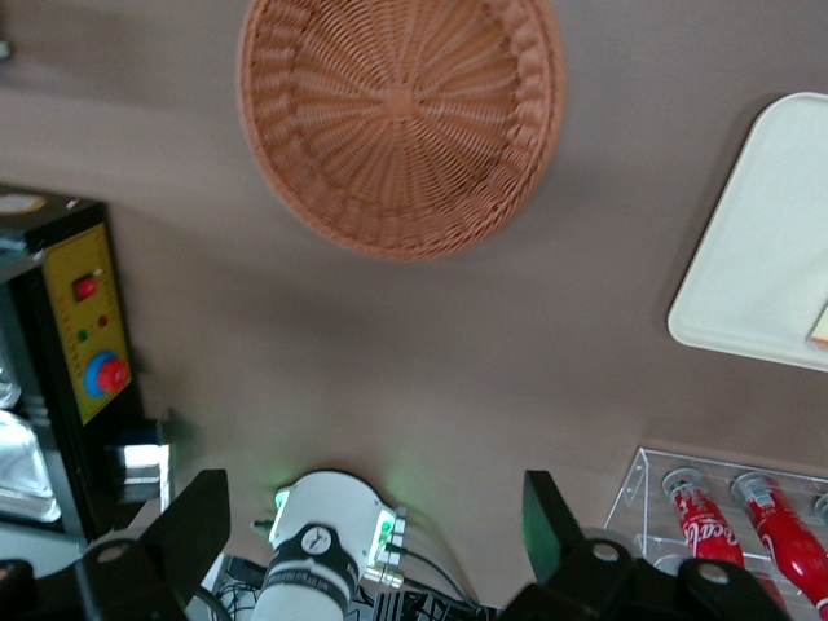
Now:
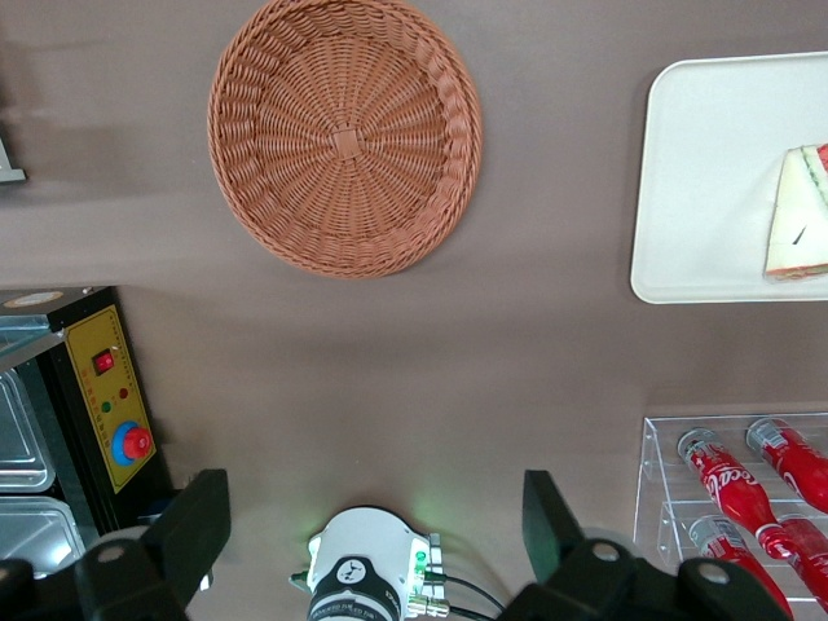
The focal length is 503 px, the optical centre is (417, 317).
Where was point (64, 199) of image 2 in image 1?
[54, 90]
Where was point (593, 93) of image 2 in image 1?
[692, 107]
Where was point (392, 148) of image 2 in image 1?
[450, 119]
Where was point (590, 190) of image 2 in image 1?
[655, 214]
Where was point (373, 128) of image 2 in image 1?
[433, 91]
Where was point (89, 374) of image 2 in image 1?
[67, 301]
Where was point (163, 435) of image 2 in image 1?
[141, 364]
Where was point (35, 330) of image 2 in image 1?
[8, 249]
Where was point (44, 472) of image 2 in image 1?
[9, 388]
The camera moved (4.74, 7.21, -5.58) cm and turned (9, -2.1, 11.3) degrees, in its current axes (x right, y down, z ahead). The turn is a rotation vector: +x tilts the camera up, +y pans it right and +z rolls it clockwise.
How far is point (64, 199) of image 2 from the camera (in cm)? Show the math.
Match in image 1: (54, 90)
Lens distortion: small
Without the rotation = (54, 90) rotated by (-9, 2.1, -11.3) degrees = (69, 250)
Shift in y = 250 − 199 = 51 px
Pixels from centre = 250 − 317 = -67 px
Depth = (focal length × move down − pixels from centre × move ahead) / shift = (503 × 7.21 − (-67) × (-5.58)) / 51 = (3626.63 − 373.86) / 51 = 3252.77 / 51 = 63.8 cm
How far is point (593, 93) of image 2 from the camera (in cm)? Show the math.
Match in image 1: (692, 107)
Lens distortion: small
Without the rotation = (692, 107) rotated by (-9, 2.1, -11.3) degrees = (662, 143)
Shift in x = 662 − 593 = 69 px
Pixels from centre = 662 − 417 = 245 px
Depth = (focal length × move right − pixels from centre × move ahead) / shift = (503 × 4.74 − 245 × (-5.58)) / 69 = (2384.22 − (-1367.1)) / 69 = 3751.32 / 69 = 54.4 cm
